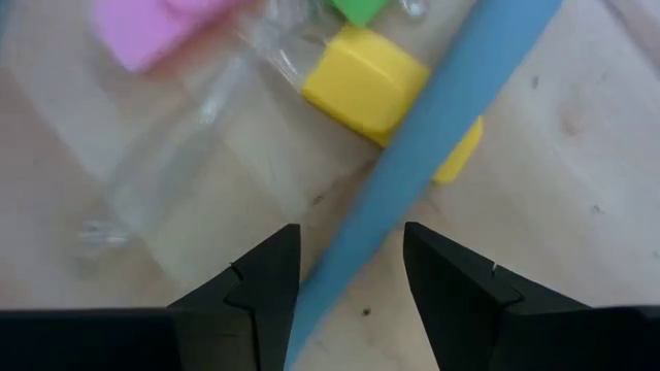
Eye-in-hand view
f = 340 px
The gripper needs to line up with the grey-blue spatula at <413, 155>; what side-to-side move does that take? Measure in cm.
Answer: 1.6 cm to the right.
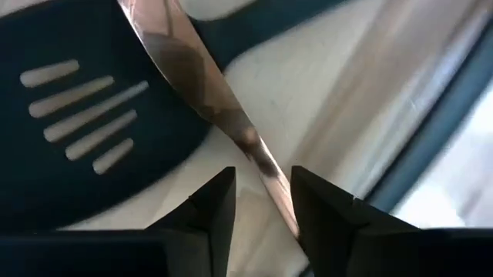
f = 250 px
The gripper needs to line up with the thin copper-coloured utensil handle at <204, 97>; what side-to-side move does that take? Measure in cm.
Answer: 2.8 cm to the left.
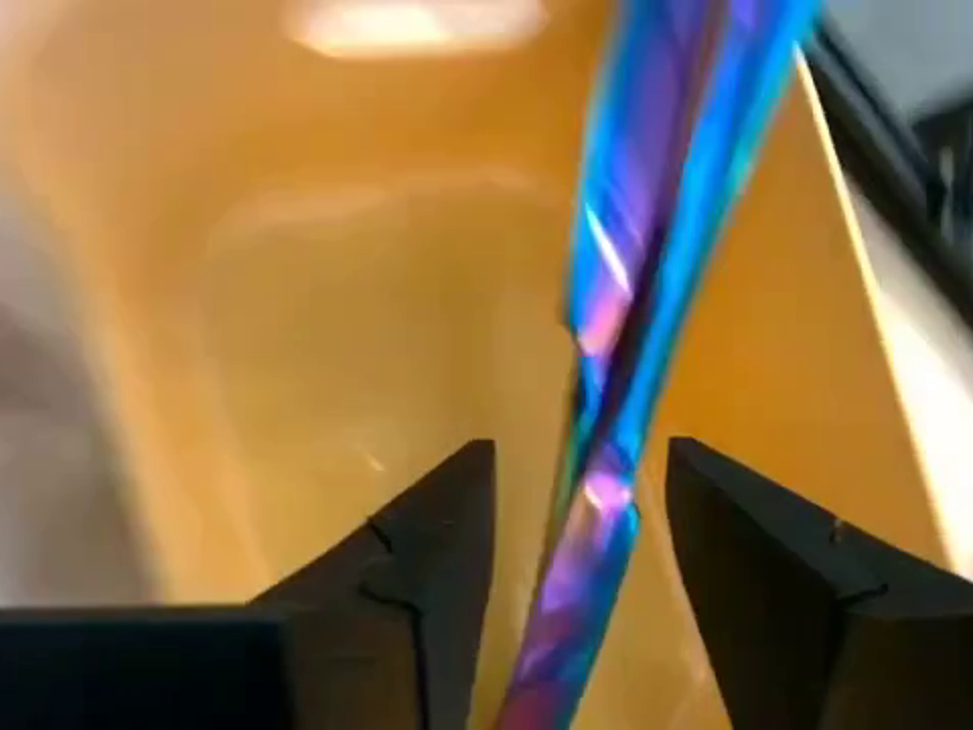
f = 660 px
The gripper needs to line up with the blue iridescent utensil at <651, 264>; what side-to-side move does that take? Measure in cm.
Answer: 0.7 cm to the right.
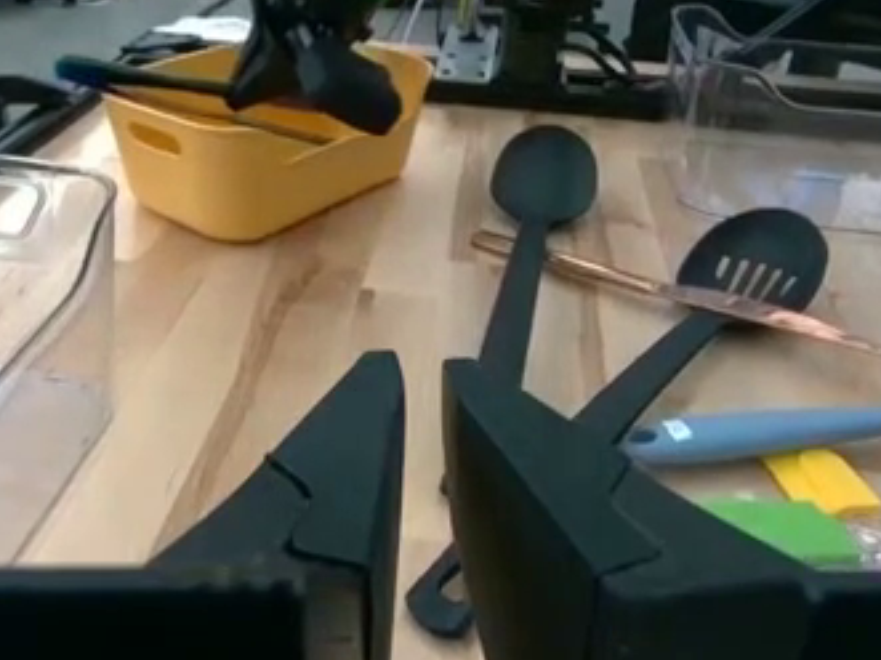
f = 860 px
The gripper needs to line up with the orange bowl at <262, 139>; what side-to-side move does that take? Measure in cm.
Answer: 6.0 cm to the left.
